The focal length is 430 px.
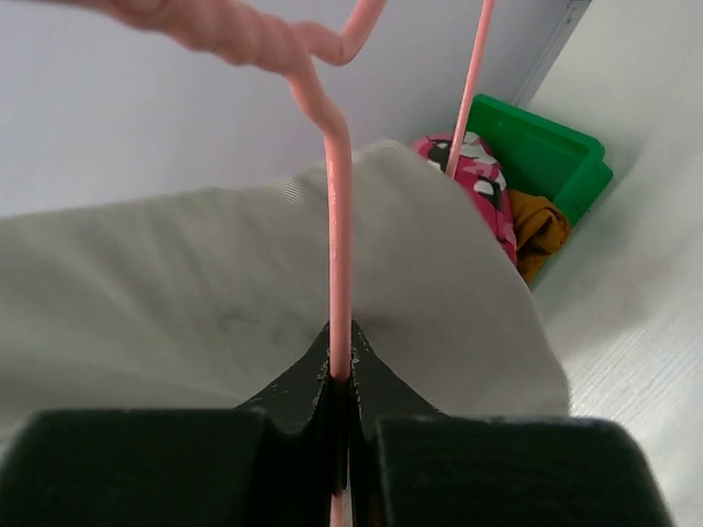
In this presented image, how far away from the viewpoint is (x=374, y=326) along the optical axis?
146mm

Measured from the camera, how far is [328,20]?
559mm

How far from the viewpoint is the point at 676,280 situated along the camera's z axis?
0.395m

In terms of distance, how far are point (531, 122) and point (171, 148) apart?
1.517 ft

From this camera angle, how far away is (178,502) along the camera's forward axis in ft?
0.098

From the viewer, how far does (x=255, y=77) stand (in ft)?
1.852

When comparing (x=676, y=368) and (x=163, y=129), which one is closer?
(x=676, y=368)

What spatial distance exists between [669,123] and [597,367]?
0.262 meters

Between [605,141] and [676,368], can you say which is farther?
[605,141]

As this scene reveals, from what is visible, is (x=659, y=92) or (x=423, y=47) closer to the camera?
(x=659, y=92)

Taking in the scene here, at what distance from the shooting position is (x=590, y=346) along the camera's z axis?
0.445 metres

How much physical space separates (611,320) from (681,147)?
18.4 cm

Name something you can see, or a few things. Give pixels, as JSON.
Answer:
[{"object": "pink hanger", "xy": [336, 220]}]

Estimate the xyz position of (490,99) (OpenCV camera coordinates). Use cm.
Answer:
(19.1, -23.1, 58.8)

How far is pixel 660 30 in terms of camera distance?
18.63 inches

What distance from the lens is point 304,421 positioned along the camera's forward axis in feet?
0.228

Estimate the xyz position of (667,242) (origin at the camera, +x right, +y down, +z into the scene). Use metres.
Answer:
(0.305, -0.024, 0.410)

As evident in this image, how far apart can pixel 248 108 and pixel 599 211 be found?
1.494 feet
